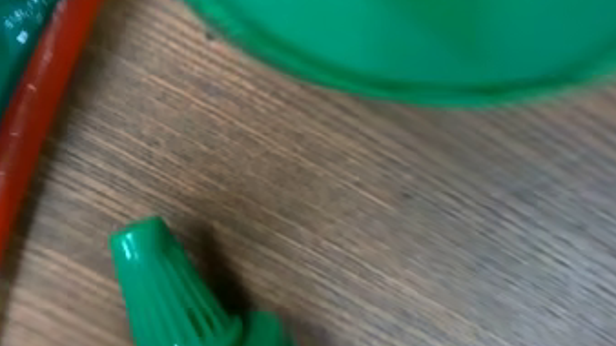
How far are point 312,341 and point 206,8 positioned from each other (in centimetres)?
8.3

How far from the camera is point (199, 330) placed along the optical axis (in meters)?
0.112

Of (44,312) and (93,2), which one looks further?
(44,312)

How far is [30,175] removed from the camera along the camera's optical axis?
0.125m

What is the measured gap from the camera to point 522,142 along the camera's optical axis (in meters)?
0.141

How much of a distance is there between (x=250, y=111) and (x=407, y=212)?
0.143 feet

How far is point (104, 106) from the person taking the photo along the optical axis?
0.128 m

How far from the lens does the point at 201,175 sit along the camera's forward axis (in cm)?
13.4

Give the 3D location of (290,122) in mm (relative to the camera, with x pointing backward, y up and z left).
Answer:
(-134, 11, 4)

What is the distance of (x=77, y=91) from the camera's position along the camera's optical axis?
12.7 cm

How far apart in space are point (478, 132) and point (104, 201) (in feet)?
0.286

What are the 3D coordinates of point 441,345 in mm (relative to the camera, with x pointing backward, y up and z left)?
(-151, -42, -32)

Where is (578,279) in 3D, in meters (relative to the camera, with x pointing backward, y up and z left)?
(-0.151, -0.026, -0.064)

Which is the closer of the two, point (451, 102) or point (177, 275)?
point (177, 275)

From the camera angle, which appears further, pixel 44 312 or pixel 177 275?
pixel 44 312

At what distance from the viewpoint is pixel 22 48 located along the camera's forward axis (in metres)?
0.108

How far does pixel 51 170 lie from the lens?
13.0cm

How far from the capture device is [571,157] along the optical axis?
143mm

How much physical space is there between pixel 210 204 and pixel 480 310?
2.77 inches

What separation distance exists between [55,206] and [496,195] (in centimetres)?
10.3
